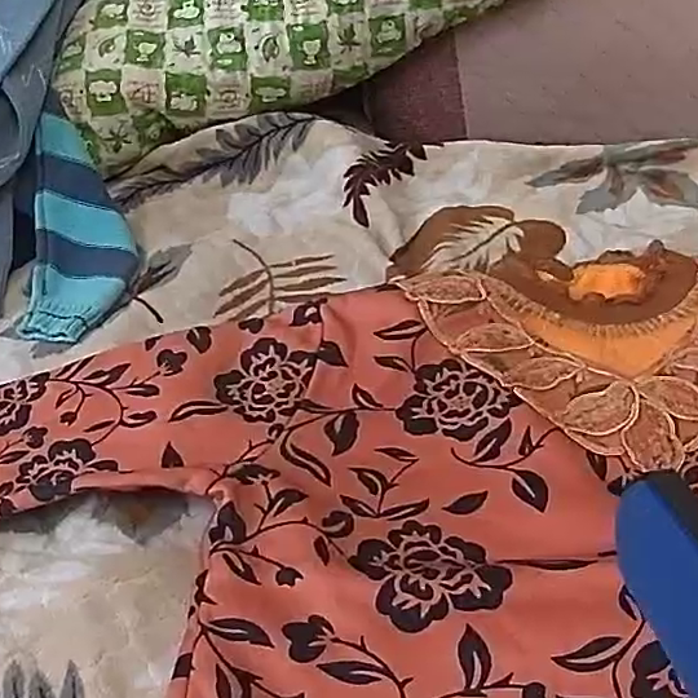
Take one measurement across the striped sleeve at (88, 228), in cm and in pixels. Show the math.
Actual span ≈ 8.8 cm
Edge pixels: (33, 221), (132, 234)
Span in pixels = √((132 - 33)² + (234 - 221)²) = 100 px
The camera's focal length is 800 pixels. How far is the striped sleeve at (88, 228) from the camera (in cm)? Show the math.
Depth = focal length × actual span / span in pixels = 800 × 8.8 / 100 = 70.4 cm
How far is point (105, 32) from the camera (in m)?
0.719
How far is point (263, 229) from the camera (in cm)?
67.6
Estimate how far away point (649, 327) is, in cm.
49.2
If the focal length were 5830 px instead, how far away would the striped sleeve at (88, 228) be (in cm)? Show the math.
Depth = focal length × actual span / span in pixels = 5830 × 8.8 / 100 = 513.0 cm
